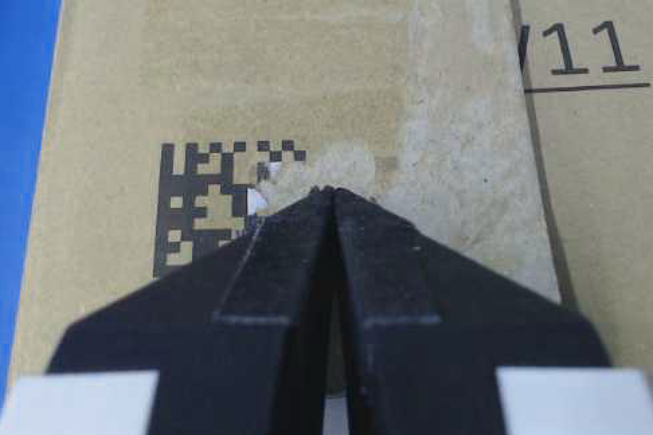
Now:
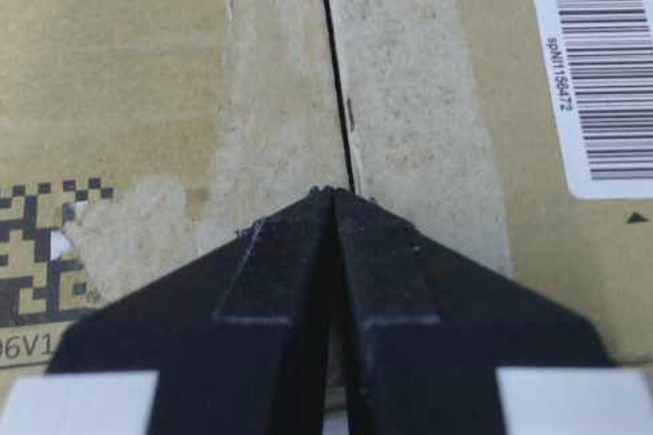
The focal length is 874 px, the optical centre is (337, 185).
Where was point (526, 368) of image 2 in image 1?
on the gripper
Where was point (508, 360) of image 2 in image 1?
on the gripper
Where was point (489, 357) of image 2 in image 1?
on the gripper
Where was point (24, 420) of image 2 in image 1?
on the gripper
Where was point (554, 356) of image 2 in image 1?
on the gripper
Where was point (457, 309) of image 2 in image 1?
on the gripper
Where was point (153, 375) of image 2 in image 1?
on the gripper
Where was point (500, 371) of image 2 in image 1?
on the gripper
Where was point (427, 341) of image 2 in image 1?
on the gripper
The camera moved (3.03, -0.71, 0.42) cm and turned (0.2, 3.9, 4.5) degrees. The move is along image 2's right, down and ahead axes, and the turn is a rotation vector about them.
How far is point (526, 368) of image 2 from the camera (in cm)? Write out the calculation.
Match in image 1: it moves with the camera, so can't triangulate
Depth by eye ≈ 8.5 cm
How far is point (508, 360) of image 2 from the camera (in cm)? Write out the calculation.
Match in image 1: it moves with the camera, so can't triangulate
Depth by eye ≈ 8.7 cm
